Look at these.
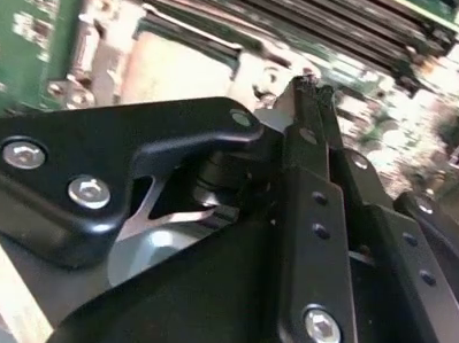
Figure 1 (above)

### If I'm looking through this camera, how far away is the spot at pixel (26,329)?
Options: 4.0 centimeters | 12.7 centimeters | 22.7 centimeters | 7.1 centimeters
7.1 centimeters

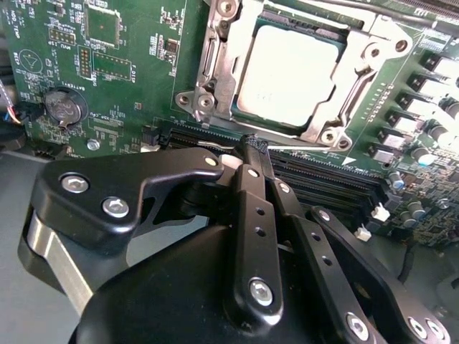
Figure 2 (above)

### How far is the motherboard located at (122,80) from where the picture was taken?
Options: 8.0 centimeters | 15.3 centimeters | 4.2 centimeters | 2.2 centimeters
15.3 centimeters

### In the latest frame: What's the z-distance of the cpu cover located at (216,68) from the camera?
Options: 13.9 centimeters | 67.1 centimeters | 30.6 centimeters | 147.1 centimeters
13.9 centimeters

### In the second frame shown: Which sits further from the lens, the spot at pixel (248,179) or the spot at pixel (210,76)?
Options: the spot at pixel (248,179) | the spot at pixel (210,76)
the spot at pixel (210,76)

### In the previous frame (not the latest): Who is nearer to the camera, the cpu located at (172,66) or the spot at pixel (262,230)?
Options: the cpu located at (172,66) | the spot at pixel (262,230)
the spot at pixel (262,230)

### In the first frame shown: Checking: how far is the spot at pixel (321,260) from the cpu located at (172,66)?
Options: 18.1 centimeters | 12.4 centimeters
12.4 centimeters

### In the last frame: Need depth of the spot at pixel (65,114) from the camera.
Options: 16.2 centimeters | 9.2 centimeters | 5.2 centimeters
16.2 centimeters

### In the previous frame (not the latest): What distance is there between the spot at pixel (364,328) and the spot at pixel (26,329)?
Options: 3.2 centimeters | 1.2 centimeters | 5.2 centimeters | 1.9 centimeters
5.2 centimeters

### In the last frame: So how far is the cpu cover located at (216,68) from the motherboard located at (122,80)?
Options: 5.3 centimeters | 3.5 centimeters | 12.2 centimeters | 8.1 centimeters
5.3 centimeters

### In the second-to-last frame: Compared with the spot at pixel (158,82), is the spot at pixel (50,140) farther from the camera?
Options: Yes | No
No

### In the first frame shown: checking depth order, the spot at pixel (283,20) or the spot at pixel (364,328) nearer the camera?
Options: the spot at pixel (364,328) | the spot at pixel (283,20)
the spot at pixel (364,328)

